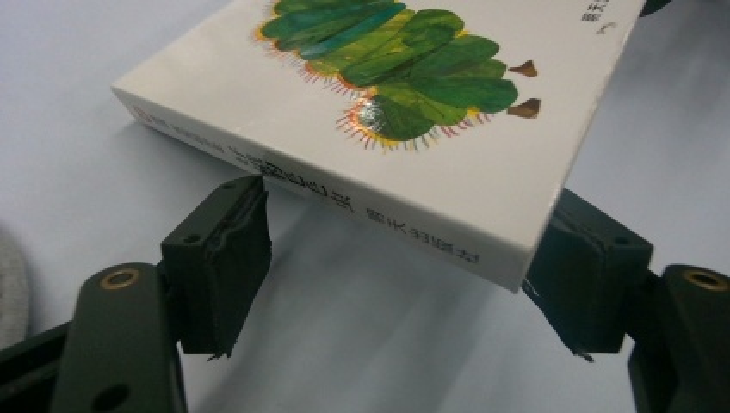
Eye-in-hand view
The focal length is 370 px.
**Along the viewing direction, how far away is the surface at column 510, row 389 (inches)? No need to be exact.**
The surface at column 510, row 389 sits about 4in away.

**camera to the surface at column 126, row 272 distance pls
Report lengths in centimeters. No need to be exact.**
About 7cm.

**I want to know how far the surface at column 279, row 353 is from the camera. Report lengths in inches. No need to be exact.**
Estimated at 4in.

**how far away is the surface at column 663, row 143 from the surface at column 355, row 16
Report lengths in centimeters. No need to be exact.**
approx 16cm

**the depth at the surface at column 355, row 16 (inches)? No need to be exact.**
Around 4in.

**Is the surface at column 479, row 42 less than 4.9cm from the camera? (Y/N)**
N

